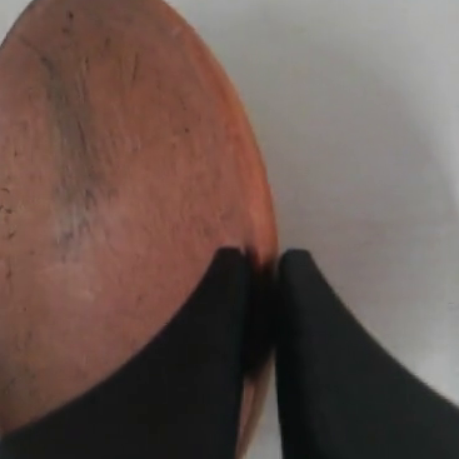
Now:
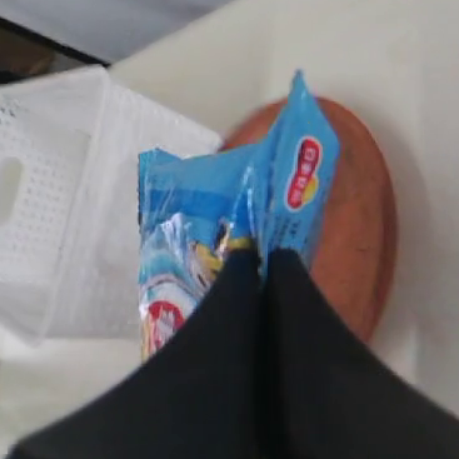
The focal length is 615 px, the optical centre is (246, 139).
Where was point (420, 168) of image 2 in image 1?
[336, 212]
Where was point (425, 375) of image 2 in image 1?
out of view
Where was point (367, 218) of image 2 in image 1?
hidden
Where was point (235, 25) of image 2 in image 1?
out of view
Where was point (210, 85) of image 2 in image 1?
out of view
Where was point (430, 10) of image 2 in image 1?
out of view
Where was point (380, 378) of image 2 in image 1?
on the gripper
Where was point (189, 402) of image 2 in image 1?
on the gripper
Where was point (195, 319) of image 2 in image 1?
on the gripper
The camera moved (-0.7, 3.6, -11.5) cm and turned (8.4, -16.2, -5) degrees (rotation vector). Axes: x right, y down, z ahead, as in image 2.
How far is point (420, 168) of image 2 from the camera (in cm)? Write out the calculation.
Same point in image 1: (336, 212)
Lens distortion: small
Corrected for the turn = (336, 212) rotated by (-8.4, 16.2, 5) degrees = (521, 334)
Parallax in y = 334 - 168 = 166 px
Pixels from centre = 334 - 139 = 195 px
Depth = (focal length * move down - pixels from centre * move ahead) / parallax = (615 * 3.6 - 195 * (-11.5)) / 166 = (2214 - (-2242.5)) / 166 = 4456.5 / 166 = 26.8 cm
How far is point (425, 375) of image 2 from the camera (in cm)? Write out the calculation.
Same point in image 1: out of view, so can't triangulate
Depth by eye: about 24.2 cm
